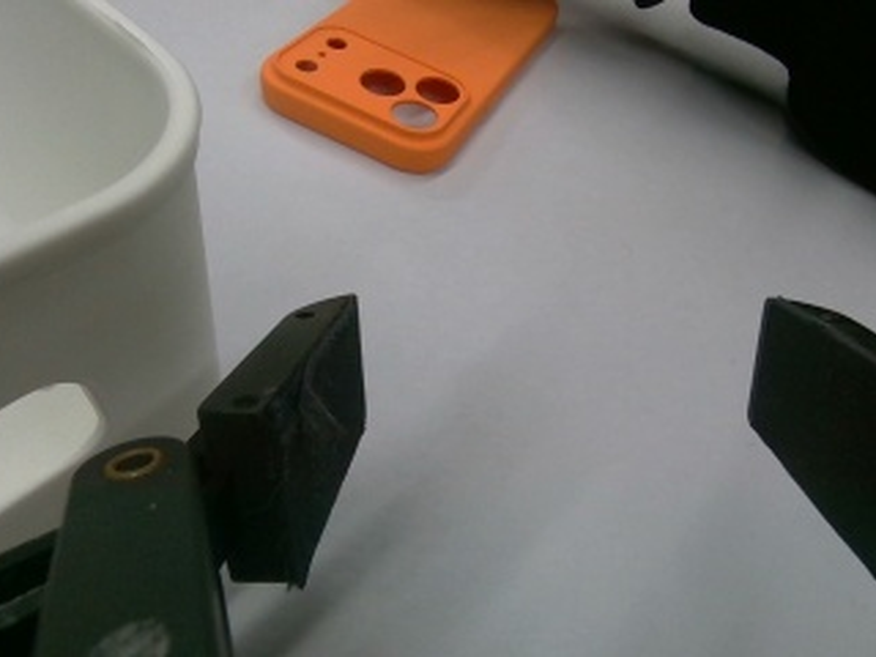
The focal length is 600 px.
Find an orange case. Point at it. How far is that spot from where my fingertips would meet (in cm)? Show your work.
Where the fingertips would meet: pixel (551, 339), depth ≈ 11.2 cm
Orange case: pixel (390, 78), depth ≈ 22.7 cm
Ahead = object depth − fingertip depth = 22.7 − 11.2 = 11.5 cm
Right of the fingertips ≈ -5.1 cm
Down from the fingertips ≈ -9.8 cm
Total distance = √(ahead² + right² + down²) = √(11.5² + (-5.1)² + (-9.8)²) = 15.9 cm
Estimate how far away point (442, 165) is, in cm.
22.2
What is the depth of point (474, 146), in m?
0.234
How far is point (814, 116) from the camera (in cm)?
28.3
